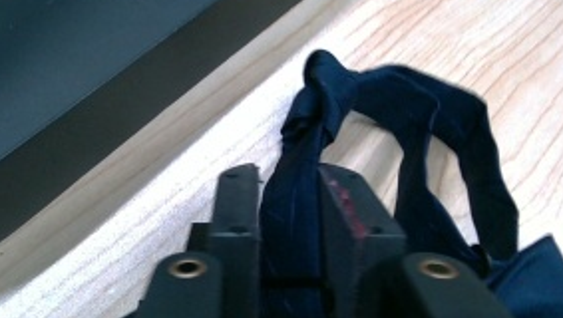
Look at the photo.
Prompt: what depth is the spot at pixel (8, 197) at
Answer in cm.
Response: approximately 9.7 centimetres

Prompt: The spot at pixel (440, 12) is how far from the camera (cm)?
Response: approximately 16.0 centimetres

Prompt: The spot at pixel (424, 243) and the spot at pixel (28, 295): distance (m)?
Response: approximately 0.099 metres

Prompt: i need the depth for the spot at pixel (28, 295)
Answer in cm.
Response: approximately 10.3 centimetres

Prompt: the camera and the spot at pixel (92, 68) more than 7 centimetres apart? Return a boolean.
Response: true

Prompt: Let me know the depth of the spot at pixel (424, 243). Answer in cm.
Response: approximately 10.5 centimetres

